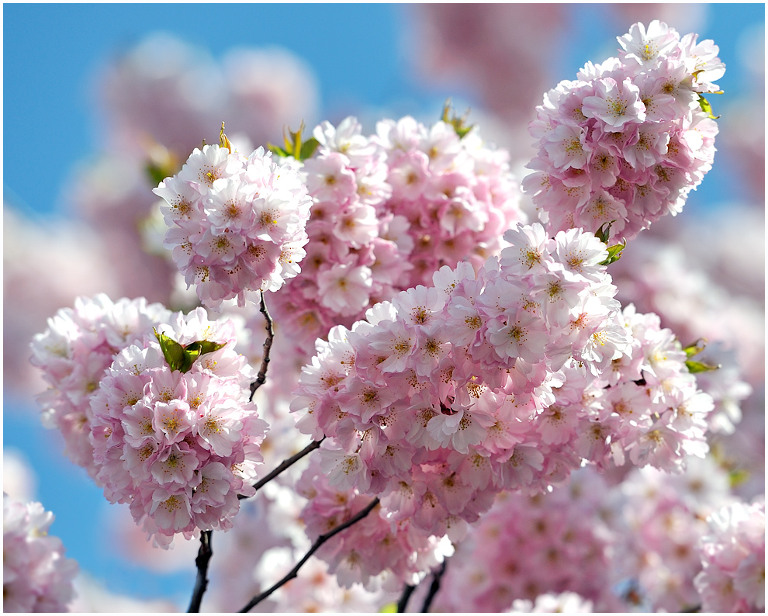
the thin twig @ column 310, row 552 to the pink blossom cluster @ column 499, row 385 straight line = 19.3 cm
the blossom sprig @ column 392, row 215 to the surface at column 589, row 412 straight line = 21.9 cm
the surface at column 479, row 462 to the surface at column 272, row 193 straight line = 21.0 cm
the pink blossom cluster @ column 499, row 385 distance from lens = 62.7 cm
the thin twig @ column 310, row 552 distance from viewpoint = 72.7 cm
proximity winner the blossom sprig @ column 392, row 215 vs the surface at column 272, row 193 = the surface at column 272, row 193
sensor-to-surface at column 479, row 462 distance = 68.2 cm
